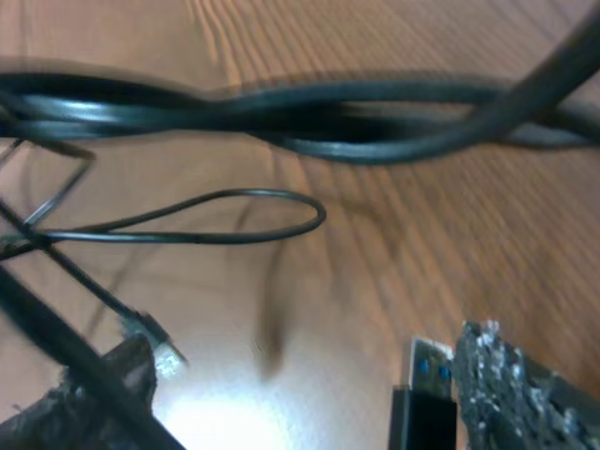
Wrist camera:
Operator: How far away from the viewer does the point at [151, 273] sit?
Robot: 266 millimeters.
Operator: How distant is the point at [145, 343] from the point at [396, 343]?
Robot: 143 millimeters.
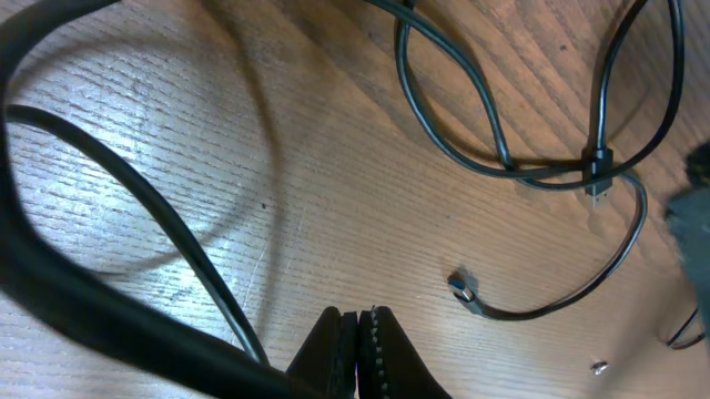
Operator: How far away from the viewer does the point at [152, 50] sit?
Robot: 115 millimeters.
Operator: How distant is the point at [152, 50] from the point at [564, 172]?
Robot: 212 millimeters.
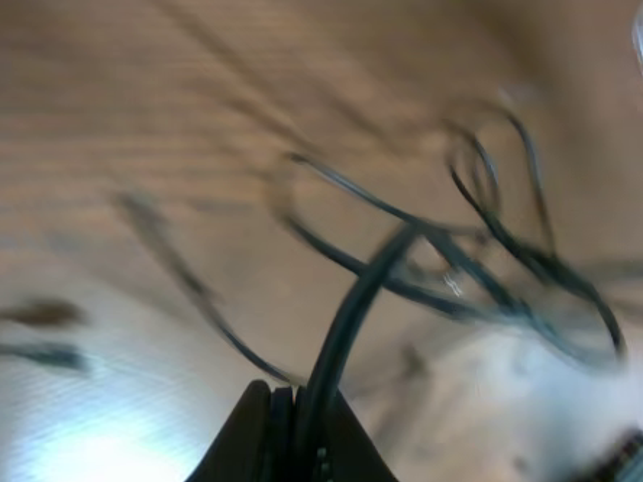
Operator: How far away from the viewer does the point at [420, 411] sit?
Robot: 386 millimeters.
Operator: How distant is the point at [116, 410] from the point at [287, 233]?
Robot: 145 millimeters.
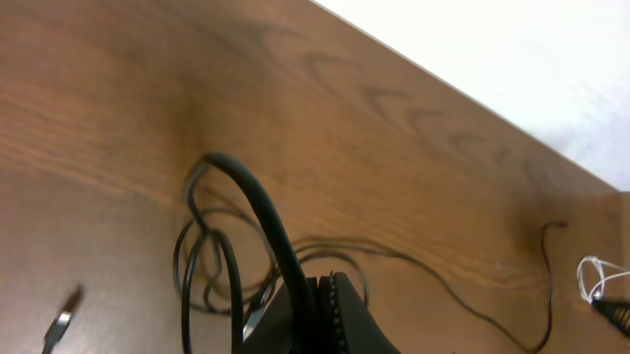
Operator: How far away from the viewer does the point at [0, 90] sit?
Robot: 296 millimeters.
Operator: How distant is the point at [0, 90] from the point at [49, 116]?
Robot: 42 millimeters.
